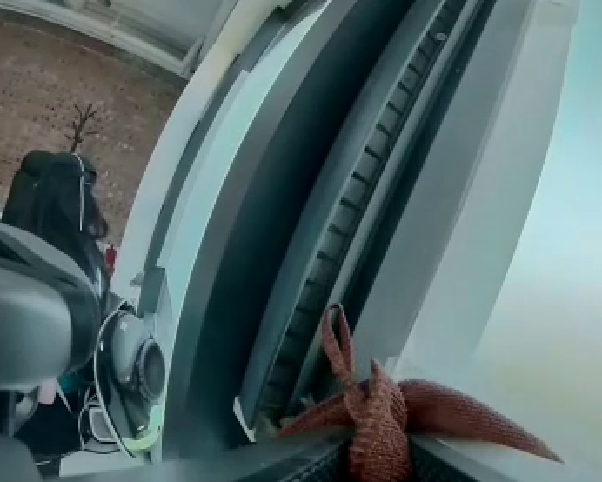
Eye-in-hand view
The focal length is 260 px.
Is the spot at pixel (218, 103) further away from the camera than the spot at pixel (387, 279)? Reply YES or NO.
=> YES.
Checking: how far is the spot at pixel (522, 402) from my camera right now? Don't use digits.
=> Eighty-three millimetres.
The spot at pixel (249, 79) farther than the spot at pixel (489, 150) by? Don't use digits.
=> One thousand four hundred twelve millimetres.
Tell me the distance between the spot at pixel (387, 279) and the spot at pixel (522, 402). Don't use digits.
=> One hundred one millimetres.
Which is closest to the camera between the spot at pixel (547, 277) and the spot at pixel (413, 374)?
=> The spot at pixel (547, 277).
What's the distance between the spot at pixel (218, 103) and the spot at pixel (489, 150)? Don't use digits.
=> One thousand nine hundred forty-eight millimetres.
